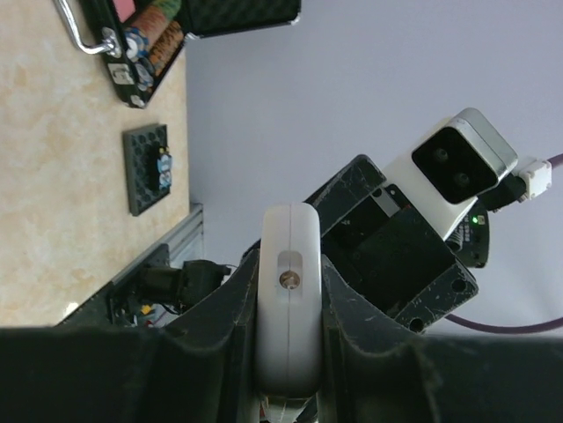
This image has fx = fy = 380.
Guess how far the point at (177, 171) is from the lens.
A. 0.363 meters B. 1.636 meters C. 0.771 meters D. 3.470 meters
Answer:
C.
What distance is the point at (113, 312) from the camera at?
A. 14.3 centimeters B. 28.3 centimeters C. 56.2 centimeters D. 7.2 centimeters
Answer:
C.
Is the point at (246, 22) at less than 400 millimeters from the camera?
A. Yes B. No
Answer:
B.
